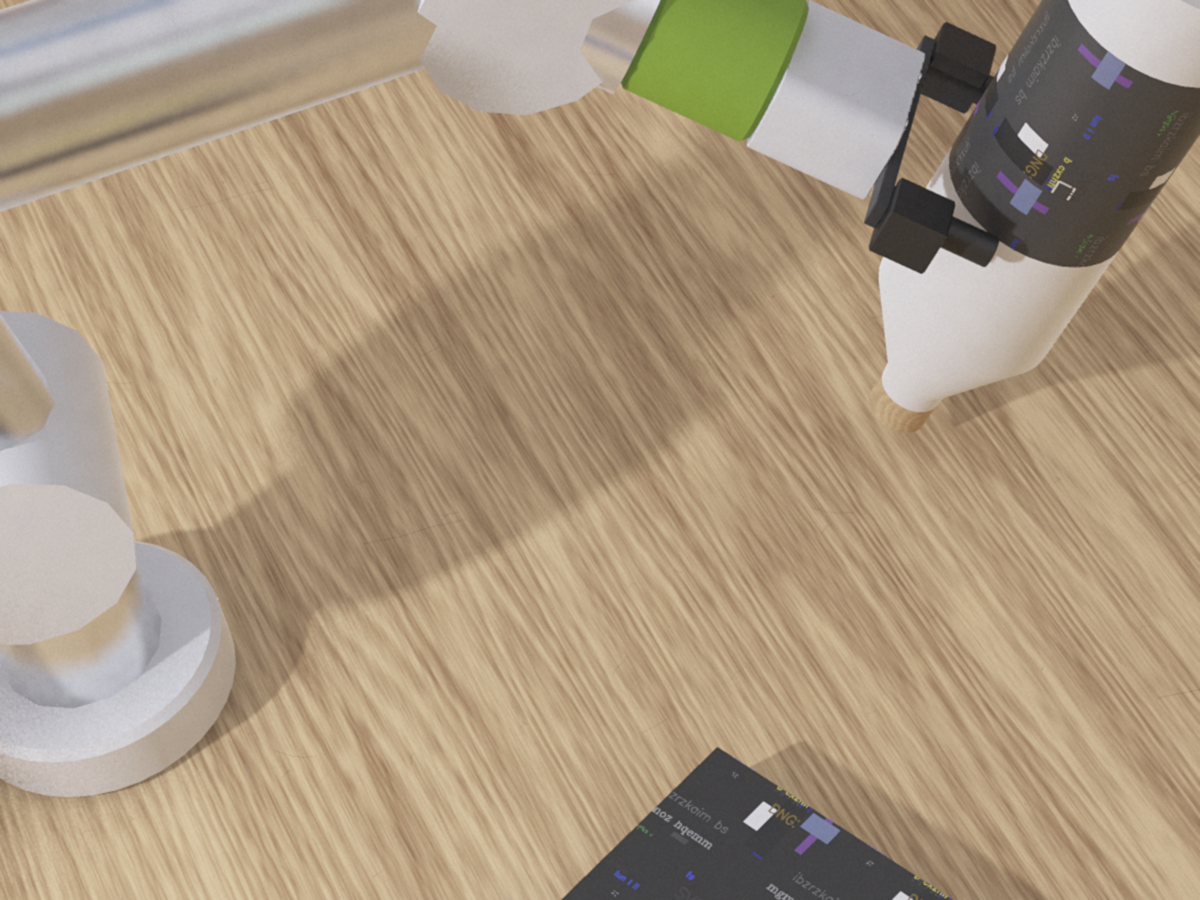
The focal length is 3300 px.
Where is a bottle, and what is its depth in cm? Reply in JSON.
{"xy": [1042, 194], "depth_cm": 141.6}
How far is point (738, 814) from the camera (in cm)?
142.9
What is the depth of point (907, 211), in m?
1.413
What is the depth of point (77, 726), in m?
1.511
